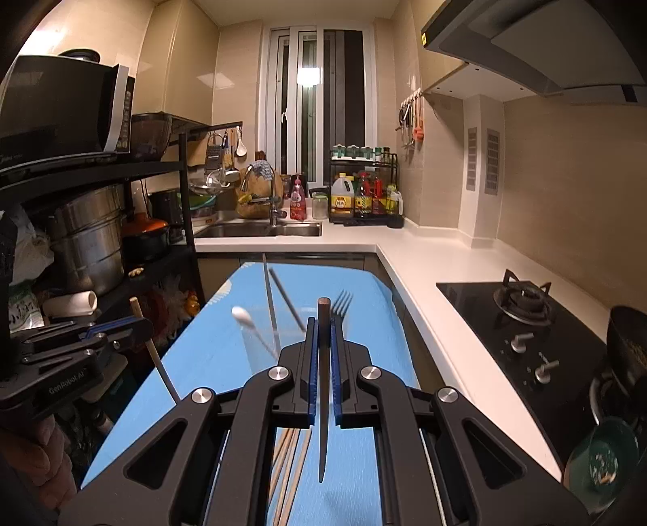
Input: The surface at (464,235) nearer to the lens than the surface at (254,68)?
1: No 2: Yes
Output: 2
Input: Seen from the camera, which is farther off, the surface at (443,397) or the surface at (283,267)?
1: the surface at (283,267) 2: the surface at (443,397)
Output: 1
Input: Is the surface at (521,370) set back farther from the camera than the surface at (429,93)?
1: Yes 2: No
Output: 2
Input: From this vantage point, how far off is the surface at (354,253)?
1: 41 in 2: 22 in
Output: 1
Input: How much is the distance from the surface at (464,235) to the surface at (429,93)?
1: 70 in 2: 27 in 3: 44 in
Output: 2
